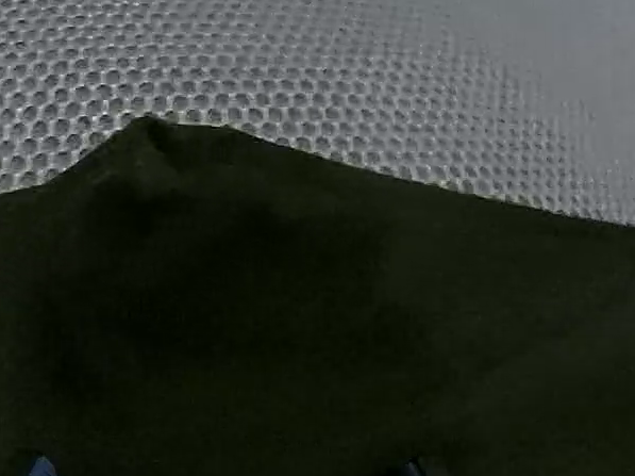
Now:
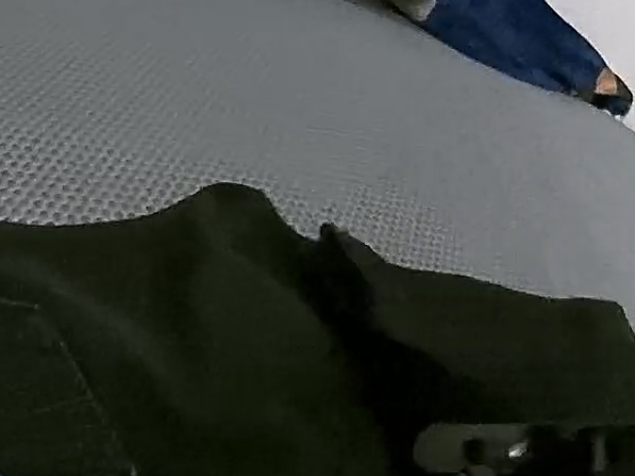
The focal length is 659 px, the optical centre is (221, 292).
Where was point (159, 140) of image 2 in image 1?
[35, 41]
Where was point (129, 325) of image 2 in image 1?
out of view
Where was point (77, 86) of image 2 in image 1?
out of view
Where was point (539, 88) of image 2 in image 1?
out of view
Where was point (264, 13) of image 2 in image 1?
out of view
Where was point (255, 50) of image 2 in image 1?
out of view
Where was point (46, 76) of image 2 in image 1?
out of view
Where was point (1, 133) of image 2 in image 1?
out of view
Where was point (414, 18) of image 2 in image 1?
out of view
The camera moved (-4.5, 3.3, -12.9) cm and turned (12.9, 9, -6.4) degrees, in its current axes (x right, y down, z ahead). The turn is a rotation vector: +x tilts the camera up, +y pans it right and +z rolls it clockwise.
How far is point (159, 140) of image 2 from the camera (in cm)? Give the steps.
In image 1: (35, 41)
Lens distortion: too large to triangulate
Estimated depth ≈ 30.4 cm
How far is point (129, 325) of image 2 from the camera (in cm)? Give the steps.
In image 1: out of view, so can't triangulate
Estimated depth ≈ 22.0 cm
